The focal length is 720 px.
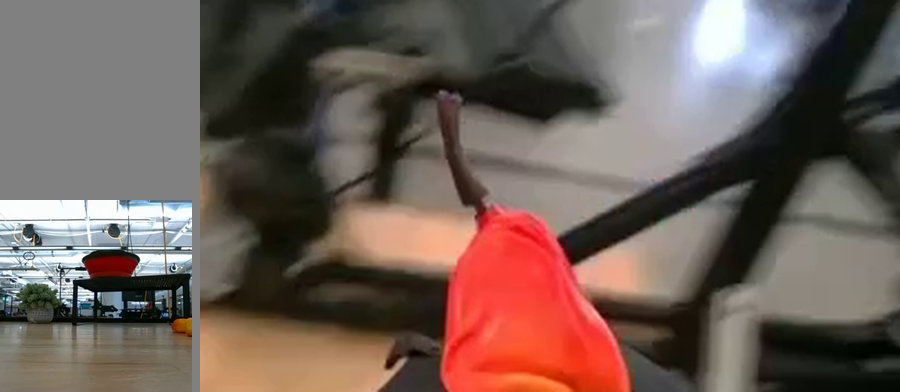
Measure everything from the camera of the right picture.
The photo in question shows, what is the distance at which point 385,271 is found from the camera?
0.612m

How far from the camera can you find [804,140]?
537mm

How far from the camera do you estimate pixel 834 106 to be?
1.737 feet

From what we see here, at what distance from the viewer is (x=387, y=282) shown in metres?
0.602

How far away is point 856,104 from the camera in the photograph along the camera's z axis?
0.549 meters

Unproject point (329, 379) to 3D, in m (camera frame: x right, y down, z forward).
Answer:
(-0.168, 0.140, 0.523)

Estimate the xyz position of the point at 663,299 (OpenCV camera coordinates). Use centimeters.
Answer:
(10.6, 10.0, 69.6)

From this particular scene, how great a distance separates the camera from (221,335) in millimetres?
525

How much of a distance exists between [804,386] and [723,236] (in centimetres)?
18.5

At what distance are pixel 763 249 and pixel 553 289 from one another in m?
0.513

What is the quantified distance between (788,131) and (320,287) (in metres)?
0.380

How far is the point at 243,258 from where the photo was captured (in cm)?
56.9

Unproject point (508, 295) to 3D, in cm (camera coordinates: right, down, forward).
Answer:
(-0.6, 1.4, 9.7)

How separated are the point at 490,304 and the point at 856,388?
0.667 metres

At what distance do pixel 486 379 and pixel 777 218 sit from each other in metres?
0.512

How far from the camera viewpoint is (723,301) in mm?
605

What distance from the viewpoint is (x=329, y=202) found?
529mm
